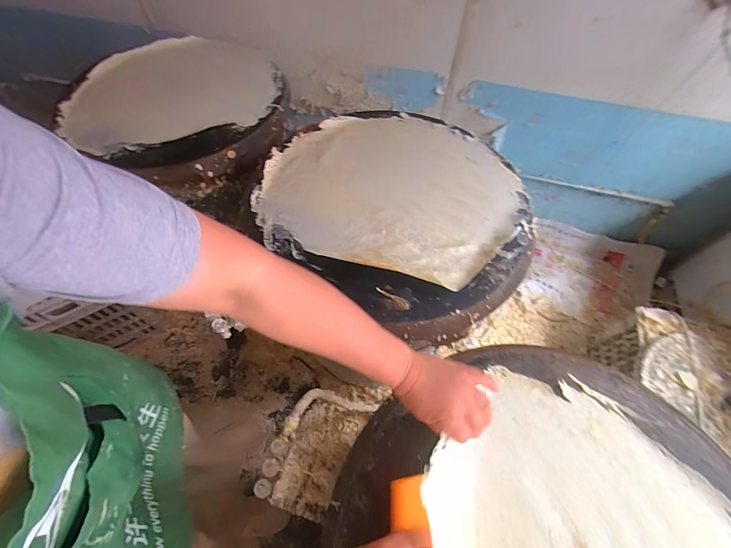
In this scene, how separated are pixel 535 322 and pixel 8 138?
62.50 inches

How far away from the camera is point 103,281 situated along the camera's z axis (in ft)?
0.684

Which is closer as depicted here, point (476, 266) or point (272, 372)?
point (476, 266)

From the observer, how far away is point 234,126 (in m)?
0.874

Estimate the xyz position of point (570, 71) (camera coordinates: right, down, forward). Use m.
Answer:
(0.726, -0.718, 1.174)

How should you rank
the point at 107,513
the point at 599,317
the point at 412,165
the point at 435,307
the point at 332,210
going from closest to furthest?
1. the point at 107,513
2. the point at 435,307
3. the point at 332,210
4. the point at 412,165
5. the point at 599,317

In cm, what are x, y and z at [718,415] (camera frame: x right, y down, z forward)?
(96.0, 38.4, 90.2)

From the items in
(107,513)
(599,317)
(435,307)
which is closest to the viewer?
(107,513)

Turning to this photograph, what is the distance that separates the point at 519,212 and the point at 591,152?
795 millimetres

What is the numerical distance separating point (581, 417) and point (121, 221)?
2.063ft

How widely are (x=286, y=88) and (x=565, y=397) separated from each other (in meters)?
1.112

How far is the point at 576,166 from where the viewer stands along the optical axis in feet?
4.361

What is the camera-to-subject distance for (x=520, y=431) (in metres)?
0.504

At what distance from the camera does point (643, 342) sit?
3.564 feet

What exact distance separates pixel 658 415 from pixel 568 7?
3.744ft

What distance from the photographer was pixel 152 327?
4.351 ft

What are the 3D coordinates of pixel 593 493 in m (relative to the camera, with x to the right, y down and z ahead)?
(0.313, 0.301, 0.454)

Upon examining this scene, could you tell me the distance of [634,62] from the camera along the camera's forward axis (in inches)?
42.80

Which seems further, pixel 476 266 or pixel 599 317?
pixel 599 317

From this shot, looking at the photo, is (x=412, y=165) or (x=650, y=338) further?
(x=650, y=338)

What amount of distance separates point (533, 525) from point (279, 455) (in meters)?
0.381

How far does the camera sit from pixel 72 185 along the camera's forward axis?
185mm

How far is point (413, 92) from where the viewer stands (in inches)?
50.82
